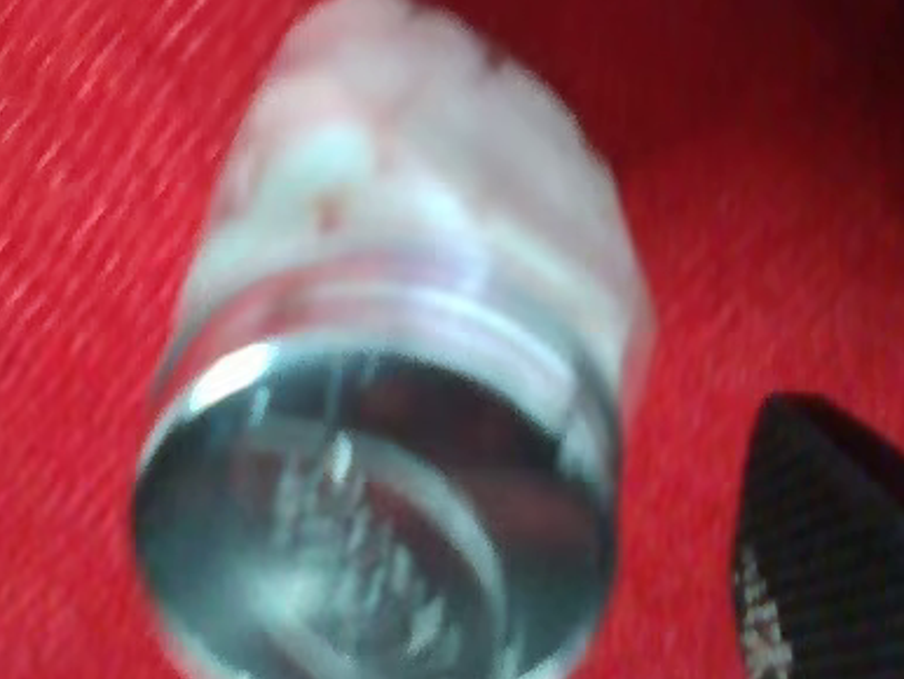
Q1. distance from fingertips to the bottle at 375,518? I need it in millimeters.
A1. 39 mm

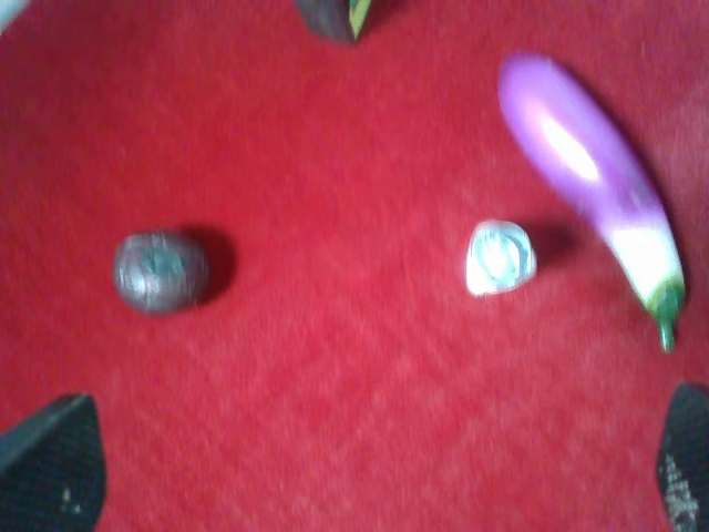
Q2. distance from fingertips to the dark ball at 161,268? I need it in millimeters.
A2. 316 mm

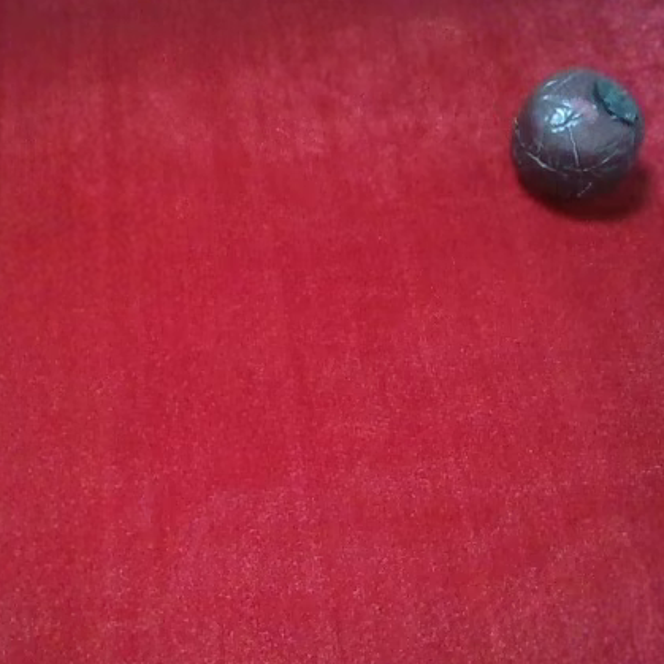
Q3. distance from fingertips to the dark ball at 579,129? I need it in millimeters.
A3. 369 mm

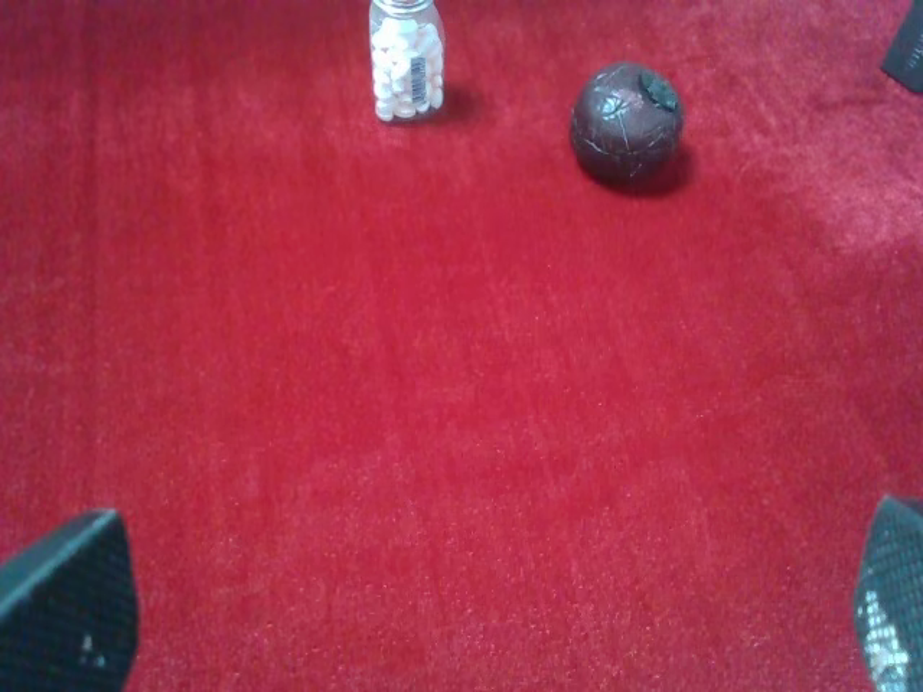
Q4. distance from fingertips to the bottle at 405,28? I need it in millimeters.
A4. 387 mm

